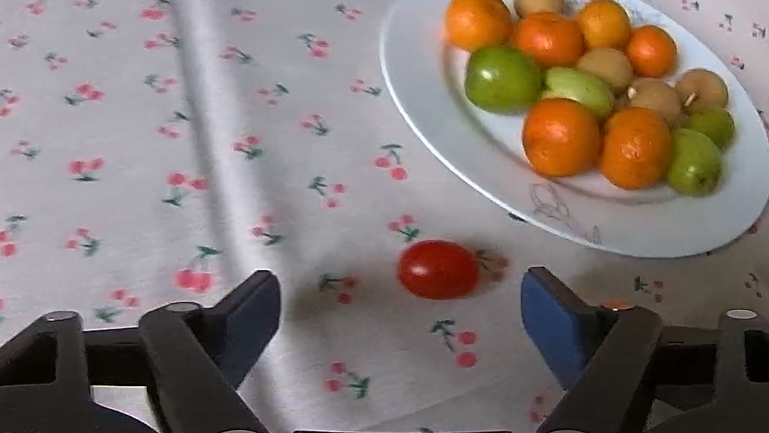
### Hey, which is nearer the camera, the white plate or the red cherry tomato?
red cherry tomato

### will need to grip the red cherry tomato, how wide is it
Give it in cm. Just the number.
2.6

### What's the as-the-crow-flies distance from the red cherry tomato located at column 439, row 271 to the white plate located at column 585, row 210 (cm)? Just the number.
6.5

